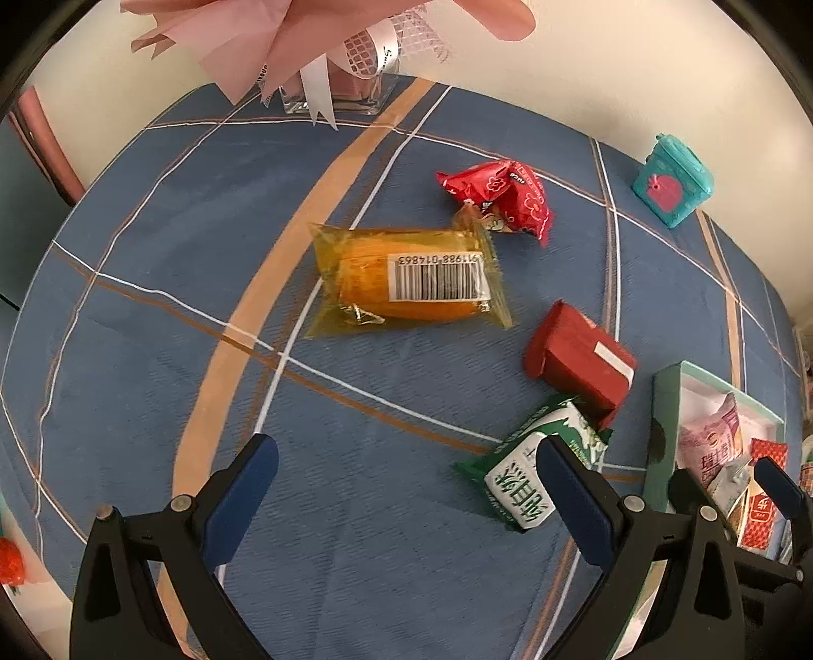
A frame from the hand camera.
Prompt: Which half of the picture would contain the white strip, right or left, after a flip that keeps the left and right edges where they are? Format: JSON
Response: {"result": "right"}

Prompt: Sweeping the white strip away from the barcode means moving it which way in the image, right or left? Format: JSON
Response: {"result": "right"}

